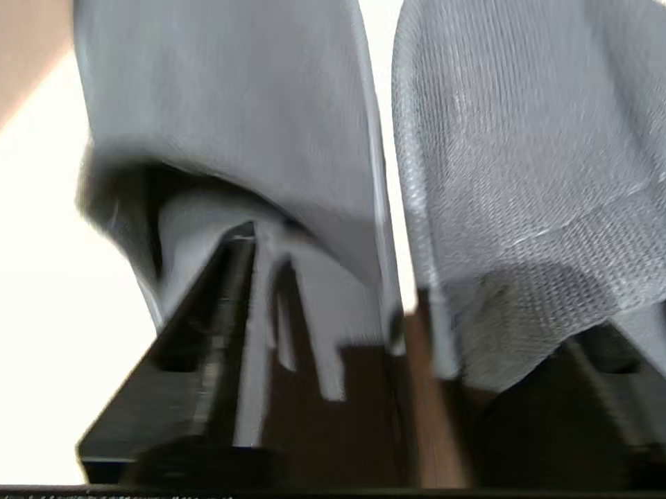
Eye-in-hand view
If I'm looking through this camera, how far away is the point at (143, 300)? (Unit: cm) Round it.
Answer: ~17 cm
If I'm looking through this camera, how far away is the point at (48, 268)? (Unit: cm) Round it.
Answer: ~17 cm
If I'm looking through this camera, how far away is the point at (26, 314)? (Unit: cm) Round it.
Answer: ~17 cm
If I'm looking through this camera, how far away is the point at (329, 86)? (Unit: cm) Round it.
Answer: ~11 cm
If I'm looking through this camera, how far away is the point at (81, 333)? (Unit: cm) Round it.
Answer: ~17 cm
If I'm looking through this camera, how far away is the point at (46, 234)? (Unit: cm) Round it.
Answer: ~17 cm
